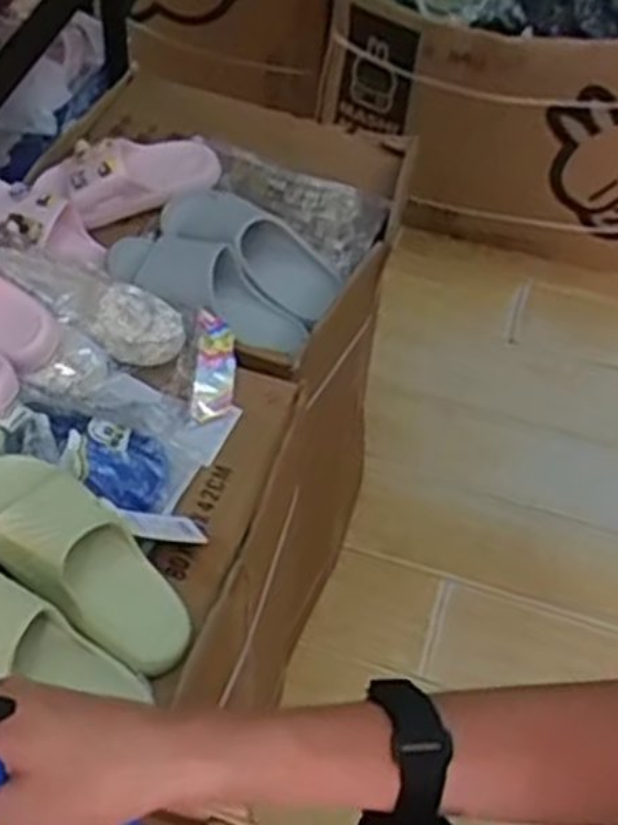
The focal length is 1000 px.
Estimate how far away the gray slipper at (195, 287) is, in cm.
116.4
